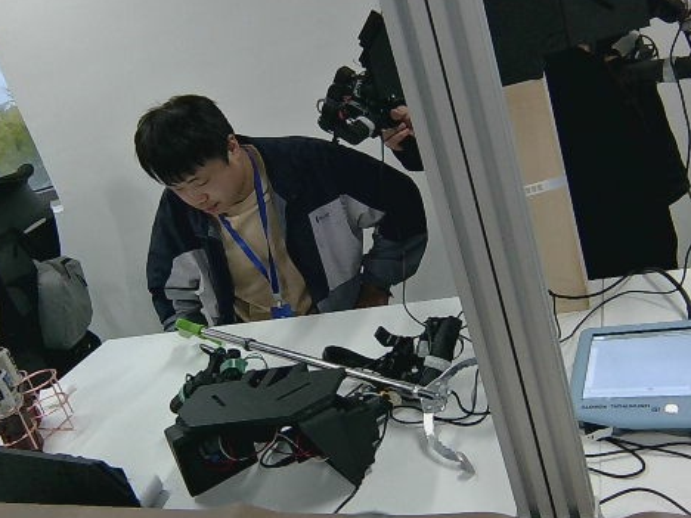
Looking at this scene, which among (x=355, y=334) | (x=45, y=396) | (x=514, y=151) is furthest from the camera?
(x=45, y=396)

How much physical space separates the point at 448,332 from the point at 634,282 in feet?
1.238

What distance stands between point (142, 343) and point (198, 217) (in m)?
0.338

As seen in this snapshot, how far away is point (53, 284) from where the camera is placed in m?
2.462

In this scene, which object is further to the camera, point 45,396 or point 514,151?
point 45,396

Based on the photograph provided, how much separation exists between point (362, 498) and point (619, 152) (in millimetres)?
936

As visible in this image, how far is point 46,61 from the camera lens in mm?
2812

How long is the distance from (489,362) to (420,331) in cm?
71.7

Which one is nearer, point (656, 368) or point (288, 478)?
point (656, 368)

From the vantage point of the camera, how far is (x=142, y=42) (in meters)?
2.667

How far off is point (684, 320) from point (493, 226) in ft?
2.025

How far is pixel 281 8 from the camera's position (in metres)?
2.480

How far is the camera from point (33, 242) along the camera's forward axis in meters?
2.512

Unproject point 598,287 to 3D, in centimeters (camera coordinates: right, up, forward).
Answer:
(44.1, -4.9, 121.3)

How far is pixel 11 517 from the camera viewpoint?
0.897m

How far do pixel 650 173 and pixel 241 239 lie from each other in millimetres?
894

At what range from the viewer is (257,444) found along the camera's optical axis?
40.90 inches

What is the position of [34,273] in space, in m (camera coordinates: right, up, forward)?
(-1.143, -0.054, 2.462)

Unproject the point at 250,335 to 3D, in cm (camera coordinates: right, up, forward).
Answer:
(-20.6, -16.6, 146.7)

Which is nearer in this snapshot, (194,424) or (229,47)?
(194,424)

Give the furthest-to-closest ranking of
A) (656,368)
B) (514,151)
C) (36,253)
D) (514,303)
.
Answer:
(36,253)
(656,368)
(514,303)
(514,151)

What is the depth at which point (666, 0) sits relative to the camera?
39.21 inches

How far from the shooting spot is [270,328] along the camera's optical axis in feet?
4.784
